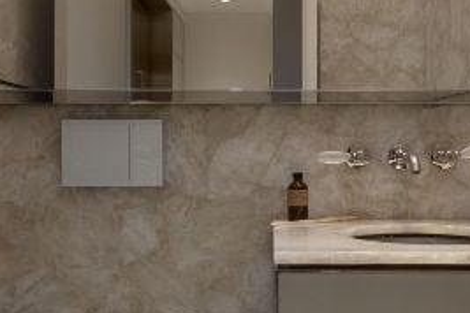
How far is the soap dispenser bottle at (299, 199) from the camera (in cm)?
170.0
